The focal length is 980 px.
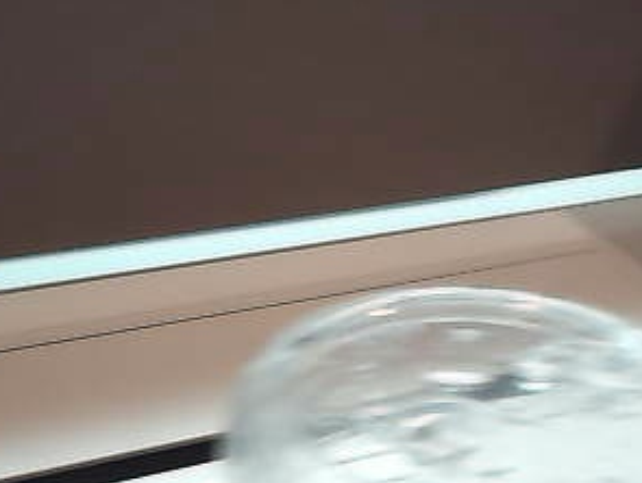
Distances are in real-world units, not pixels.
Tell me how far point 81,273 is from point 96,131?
7.2 centimetres

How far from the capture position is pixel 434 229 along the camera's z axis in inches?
20.29

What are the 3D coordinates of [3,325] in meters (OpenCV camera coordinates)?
(-0.135, 0.036, 0.423)

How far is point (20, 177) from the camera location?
16.96 inches

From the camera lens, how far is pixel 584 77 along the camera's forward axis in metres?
0.493

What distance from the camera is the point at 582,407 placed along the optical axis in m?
0.179

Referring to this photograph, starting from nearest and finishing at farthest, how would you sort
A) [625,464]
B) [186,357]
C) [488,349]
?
1. [625,464]
2. [488,349]
3. [186,357]

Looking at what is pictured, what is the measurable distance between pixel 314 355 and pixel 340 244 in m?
0.310

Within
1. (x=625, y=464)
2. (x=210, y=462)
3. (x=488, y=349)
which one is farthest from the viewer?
(x=210, y=462)

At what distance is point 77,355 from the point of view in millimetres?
404

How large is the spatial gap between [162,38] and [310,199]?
109 millimetres

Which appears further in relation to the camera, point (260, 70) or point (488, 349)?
point (260, 70)

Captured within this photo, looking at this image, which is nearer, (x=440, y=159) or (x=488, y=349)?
(x=488, y=349)

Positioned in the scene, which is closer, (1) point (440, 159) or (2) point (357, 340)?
(2) point (357, 340)

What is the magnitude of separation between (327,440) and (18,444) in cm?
21.9

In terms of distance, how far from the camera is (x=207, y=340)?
41.6cm

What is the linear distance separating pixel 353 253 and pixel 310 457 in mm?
329

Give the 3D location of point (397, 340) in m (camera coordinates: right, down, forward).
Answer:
(0.015, 0.019, 0.193)

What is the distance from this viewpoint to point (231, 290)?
1.490 ft

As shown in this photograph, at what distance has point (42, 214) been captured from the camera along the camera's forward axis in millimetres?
445

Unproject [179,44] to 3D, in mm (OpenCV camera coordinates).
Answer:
(-60, -83, 422)

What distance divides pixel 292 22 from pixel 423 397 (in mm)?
283

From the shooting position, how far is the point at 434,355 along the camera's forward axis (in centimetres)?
18.9
